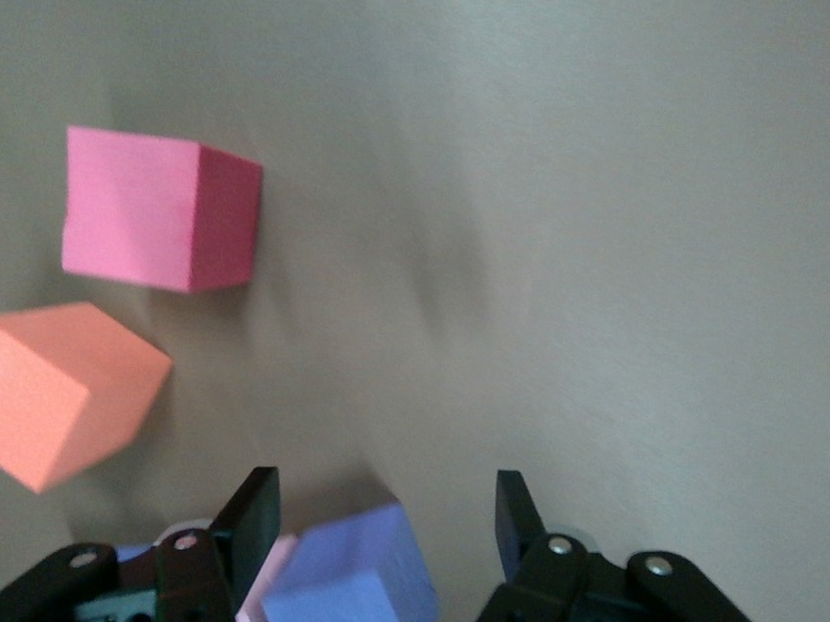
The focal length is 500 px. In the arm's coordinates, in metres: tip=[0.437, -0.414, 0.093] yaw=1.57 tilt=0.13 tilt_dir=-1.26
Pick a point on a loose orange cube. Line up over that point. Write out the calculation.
Loose orange cube: at (71, 390)
Spot straight below the gripper: (422, 411)
Offset right in the image ≈ -0.149 m
Offset up in the image ≈ 0.024 m
Image right, in the arm's axes = (cos(yaw), sin(yaw)) = (cos(1.57), sin(1.57)) = (0.001, 1.000)
Image up, in the arm's axes = (-sin(yaw), cos(yaw)) = (-1.000, 0.001)
Move = offset right · image right + offset up · image up = -0.149 · (0.001, 1.000) + 0.024 · (-1.000, 0.001) = (-0.024, -0.149) m
Target = tip + move = (0.437, -0.414) + (-0.024, -0.149) = (0.413, -0.563) m
Distance to move = √((-0.024)² + (-0.149)²) = 0.151 m
Already lined up (within 0.02 m)? 0.151 ≥ 0.02, so no
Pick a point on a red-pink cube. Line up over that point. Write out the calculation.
Red-pink cube: at (157, 214)
Spot straight below the gripper: (422, 411)
Offset right in the image ≈ -0.099 m
Offset up in the image ≈ 0.099 m
Image right, in the arm's axes = (cos(yaw), sin(yaw)) = (cos(1.57), sin(1.57)) = (0.001, 1.000)
Image up, in the arm's axes = (-sin(yaw), cos(yaw)) = (-1.000, 0.001)
Move = offset right · image right + offset up · image up = -0.099 · (0.001, 1.000) + 0.099 · (-1.000, 0.001) = (-0.099, -0.099) m
Target = tip + move = (0.437, -0.414) + (-0.099, -0.099) = (0.338, -0.513) m
Distance to move = √((-0.099)² + (-0.099)²) = 0.140 m
Already lined up (within 0.02 m)? 0.140 ≥ 0.02, so no
